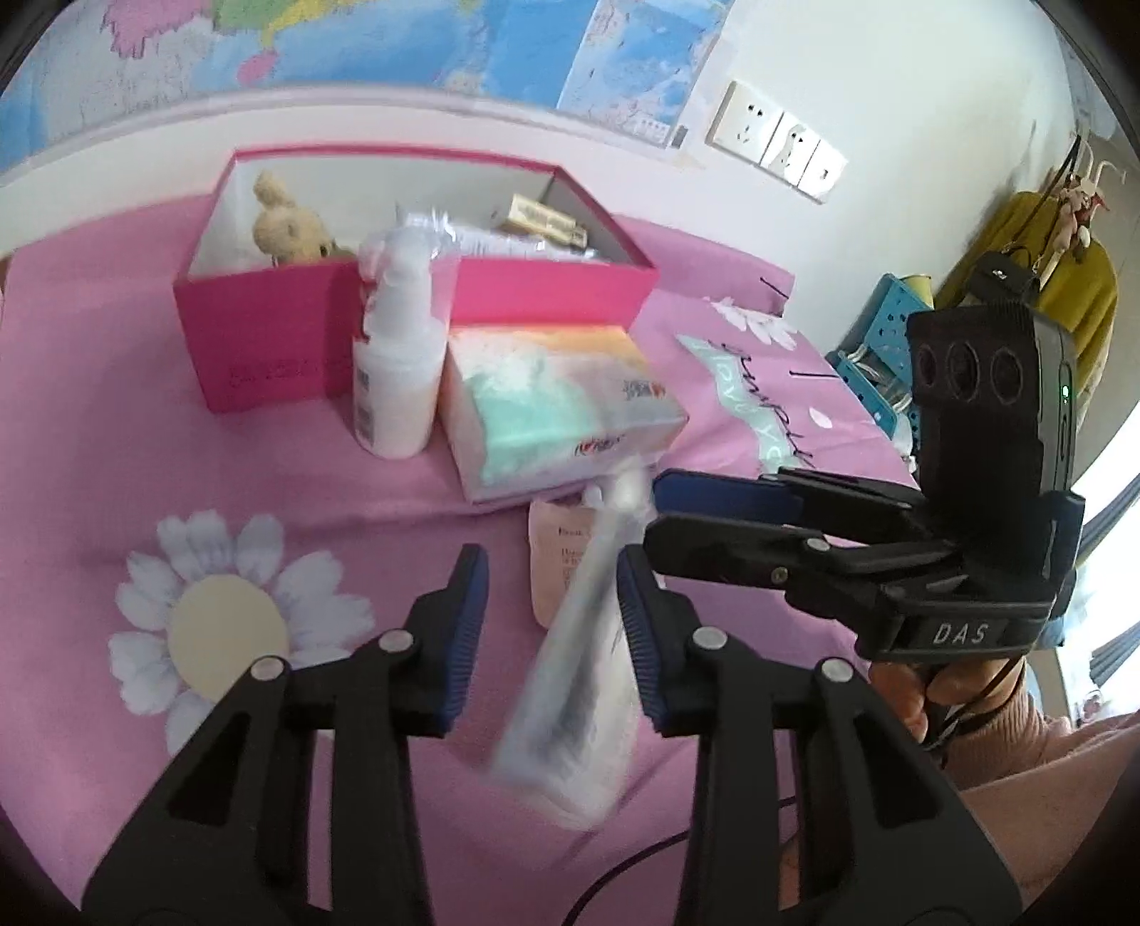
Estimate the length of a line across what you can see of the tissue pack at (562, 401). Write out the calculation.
Actual size ≈ 9.5 cm
Edge pixels: (561, 326), (565, 491)
Apparent size = √((565 − 561)² + (491 − 326)²) = 165 px
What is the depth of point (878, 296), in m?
0.689
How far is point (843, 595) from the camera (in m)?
0.084
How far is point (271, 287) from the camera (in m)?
0.158
